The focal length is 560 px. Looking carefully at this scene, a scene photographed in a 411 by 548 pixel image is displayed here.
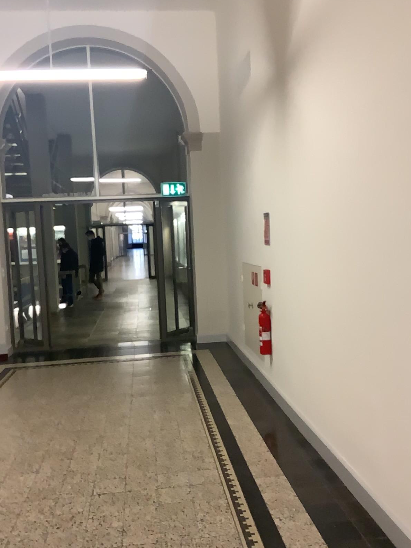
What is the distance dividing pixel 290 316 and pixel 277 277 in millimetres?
438

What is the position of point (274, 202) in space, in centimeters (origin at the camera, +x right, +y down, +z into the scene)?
(59, -61, 474)

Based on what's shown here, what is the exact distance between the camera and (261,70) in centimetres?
489

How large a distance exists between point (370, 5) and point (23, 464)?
3.54m

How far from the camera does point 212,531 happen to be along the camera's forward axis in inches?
114

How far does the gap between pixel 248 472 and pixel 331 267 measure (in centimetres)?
142

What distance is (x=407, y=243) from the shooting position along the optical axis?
2.47 meters

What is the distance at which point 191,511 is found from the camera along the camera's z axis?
10.2 feet

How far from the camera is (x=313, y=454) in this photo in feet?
12.6

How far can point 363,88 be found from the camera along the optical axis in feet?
9.31

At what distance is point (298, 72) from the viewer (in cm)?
395

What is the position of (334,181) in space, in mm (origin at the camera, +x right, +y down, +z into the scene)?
(781, -560, 3368)

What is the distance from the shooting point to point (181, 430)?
4.39m

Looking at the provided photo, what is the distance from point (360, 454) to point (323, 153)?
1820mm

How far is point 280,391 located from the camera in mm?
4967

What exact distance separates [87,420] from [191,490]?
1.61 meters

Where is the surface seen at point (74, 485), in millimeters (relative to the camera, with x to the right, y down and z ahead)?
(-823, 1330, 3506)
